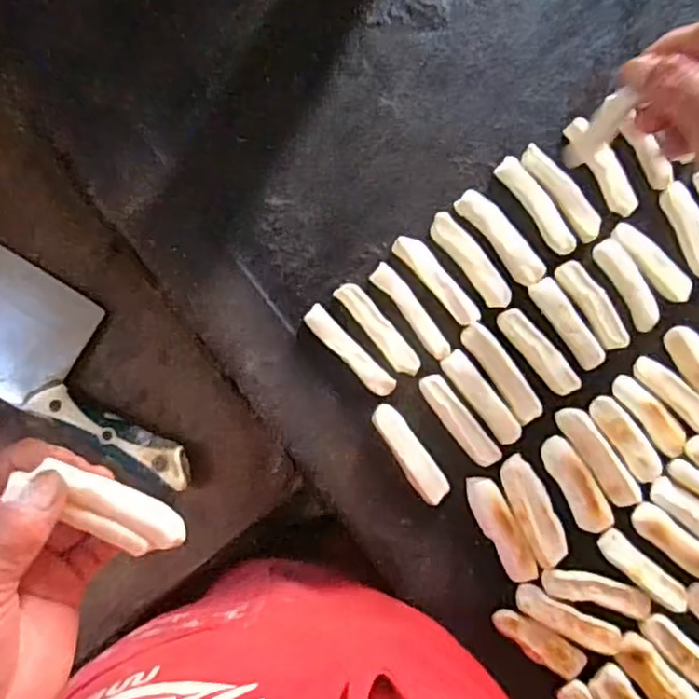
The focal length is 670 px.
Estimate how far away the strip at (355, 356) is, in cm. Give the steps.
Edge pixels: (309, 310), (391, 393)
Physical size ≈ 7.7 cm
Apparent size = √((391 − 309)² + (393 − 310)²) = 117 px
Distance = focal length × physical size ÷ apparent size = 670 × 7.7 ÷ 117 = 44.1 cm
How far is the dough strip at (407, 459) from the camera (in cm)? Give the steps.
Edge pixels: (376, 407), (442, 500)
Physical size ≈ 7.5 cm
Apparent size = √((442 − 376)² + (500 − 407)²) = 114 px
Distance = focal length × physical size ÷ apparent size = 670 × 7.5 ÷ 114 = 44.1 cm
